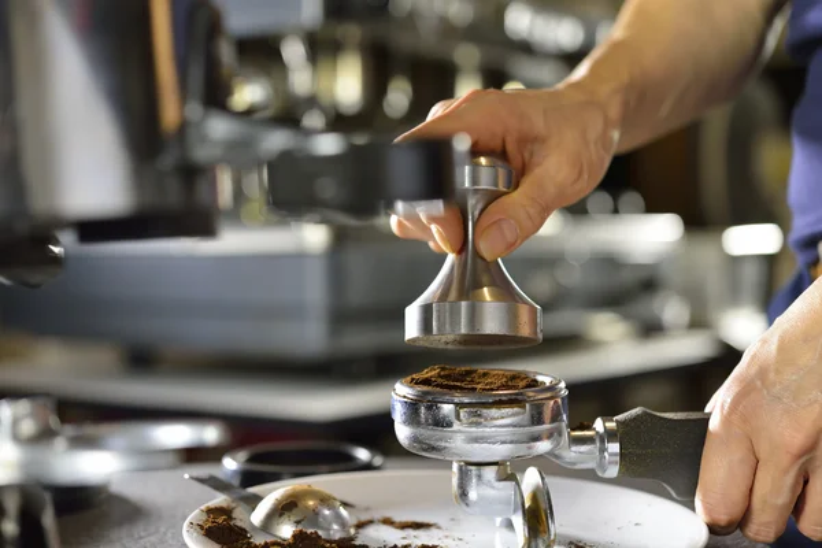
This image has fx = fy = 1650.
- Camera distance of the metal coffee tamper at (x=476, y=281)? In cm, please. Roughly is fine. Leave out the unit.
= 71
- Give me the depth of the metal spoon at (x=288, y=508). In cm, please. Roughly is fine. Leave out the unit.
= 71
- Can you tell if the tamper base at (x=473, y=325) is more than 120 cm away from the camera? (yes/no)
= No.
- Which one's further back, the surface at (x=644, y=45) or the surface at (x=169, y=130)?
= surface at (x=644, y=45)
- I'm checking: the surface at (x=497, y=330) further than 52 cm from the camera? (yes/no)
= Yes.
